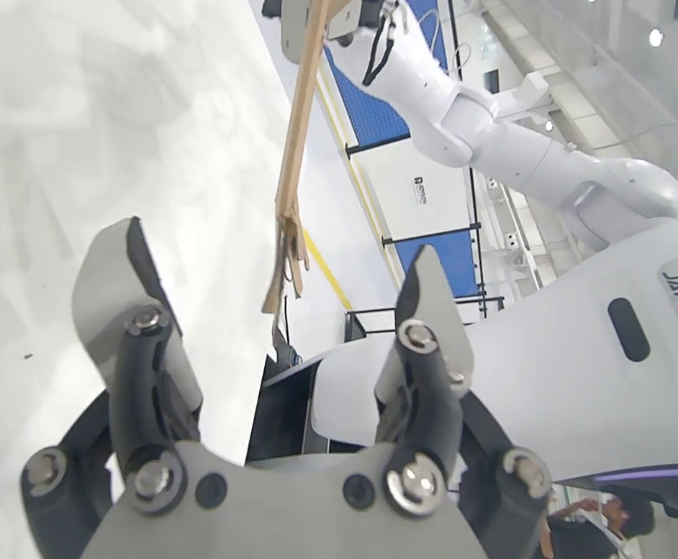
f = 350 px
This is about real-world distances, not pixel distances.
Between point (x=430, y=178) and point (x=261, y=208), what's the distance? It's about 334.1 cm.
Check which of point (x=239, y=101) and point (x=69, y=524) is farther from the camera. Looks like point (x=239, y=101).
Please report the distance between the lens and point (x=430, y=178). Estimated at 354.5 cm.
Depth reading at point (x=572, y=63)? 482.6 cm or so.
How much farther than point (x=26, y=334) is point (x=261, y=208) from the camera? Looks like 32.5 cm.
For this image, determine the depth of point (x=613, y=138). 442.5 cm, roughly.
